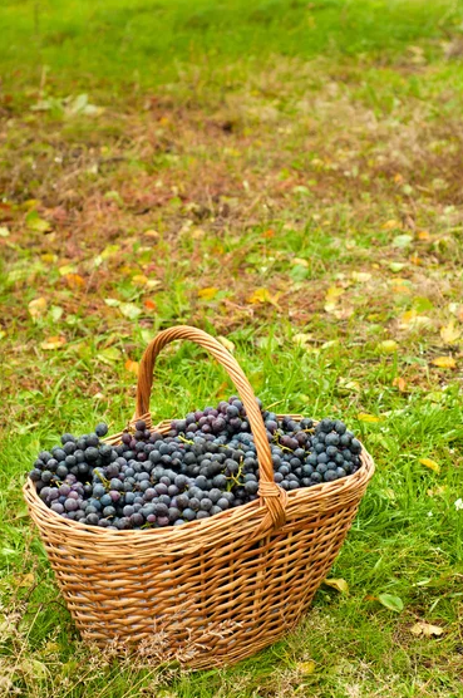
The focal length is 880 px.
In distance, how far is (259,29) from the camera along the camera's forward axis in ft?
28.3

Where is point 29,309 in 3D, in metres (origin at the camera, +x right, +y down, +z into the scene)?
(-0.97, -0.19, 4.22)

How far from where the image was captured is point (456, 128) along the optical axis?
5.94 metres

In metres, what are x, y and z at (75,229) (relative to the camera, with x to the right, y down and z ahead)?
(-0.89, -0.68, 5.03)

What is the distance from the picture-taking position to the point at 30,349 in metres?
3.96

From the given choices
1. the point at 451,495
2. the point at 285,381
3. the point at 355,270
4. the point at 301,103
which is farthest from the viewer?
the point at 301,103

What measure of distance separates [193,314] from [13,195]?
6.43ft

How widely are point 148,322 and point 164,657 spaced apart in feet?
7.03

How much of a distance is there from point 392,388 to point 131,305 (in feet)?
4.36

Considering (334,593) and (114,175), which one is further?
(114,175)

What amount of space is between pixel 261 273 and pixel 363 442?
59.6 inches

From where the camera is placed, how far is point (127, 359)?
12.5 ft

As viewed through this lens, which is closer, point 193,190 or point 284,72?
point 193,190

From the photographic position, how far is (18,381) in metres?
3.69

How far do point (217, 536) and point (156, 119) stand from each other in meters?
4.89

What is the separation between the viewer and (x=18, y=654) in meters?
2.13

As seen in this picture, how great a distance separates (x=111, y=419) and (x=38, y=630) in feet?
3.60

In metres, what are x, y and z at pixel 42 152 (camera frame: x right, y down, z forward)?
(-1.26, -1.31, 5.87)

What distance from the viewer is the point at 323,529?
2.30m

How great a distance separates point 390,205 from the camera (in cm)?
510

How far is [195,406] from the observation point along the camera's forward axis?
3371 millimetres

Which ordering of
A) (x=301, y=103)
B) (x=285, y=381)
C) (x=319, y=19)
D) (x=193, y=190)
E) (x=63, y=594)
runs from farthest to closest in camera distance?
(x=319, y=19) > (x=301, y=103) > (x=193, y=190) > (x=285, y=381) > (x=63, y=594)
